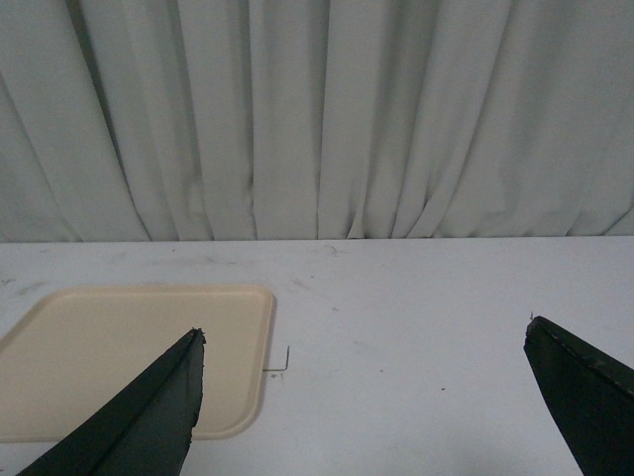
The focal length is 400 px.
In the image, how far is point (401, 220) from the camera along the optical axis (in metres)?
0.636

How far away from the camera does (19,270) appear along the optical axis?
1.952ft

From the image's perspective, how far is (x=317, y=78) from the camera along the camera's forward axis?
50.6cm

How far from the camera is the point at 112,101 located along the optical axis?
514mm

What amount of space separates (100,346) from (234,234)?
26.2 cm

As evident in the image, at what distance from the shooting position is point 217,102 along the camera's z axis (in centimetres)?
50.7

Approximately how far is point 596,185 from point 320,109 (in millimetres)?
438

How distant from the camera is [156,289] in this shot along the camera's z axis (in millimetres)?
545

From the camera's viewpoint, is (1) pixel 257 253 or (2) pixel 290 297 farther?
(1) pixel 257 253

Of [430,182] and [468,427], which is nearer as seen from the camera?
[468,427]

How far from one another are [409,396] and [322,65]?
40.1cm

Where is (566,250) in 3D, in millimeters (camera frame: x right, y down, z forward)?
(400, 12, 629)

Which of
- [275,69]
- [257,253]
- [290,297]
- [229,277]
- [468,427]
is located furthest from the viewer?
[257,253]

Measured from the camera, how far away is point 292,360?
43.8cm

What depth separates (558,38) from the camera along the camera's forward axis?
48.0 centimetres

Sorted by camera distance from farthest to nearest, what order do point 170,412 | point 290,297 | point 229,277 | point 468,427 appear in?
point 229,277, point 290,297, point 468,427, point 170,412

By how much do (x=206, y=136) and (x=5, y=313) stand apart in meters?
0.352

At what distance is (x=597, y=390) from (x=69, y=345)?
0.525m

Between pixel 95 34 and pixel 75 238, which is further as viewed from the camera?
pixel 75 238

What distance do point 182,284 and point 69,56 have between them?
317 millimetres

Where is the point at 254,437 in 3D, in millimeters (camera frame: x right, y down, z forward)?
(-58, 178, 358)

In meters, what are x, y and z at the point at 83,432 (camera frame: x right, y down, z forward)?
(-0.039, 0.032, 0.066)

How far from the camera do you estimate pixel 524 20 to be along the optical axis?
18.34 inches
